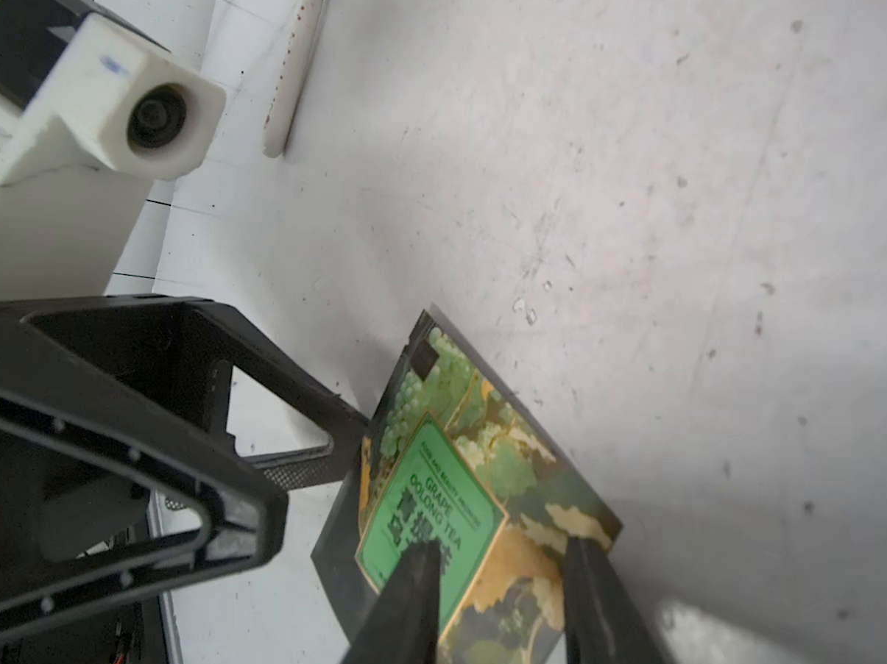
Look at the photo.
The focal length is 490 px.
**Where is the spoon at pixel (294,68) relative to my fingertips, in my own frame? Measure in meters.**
Left 0.110 meters, up 0.069 meters, forward 0.213 meters

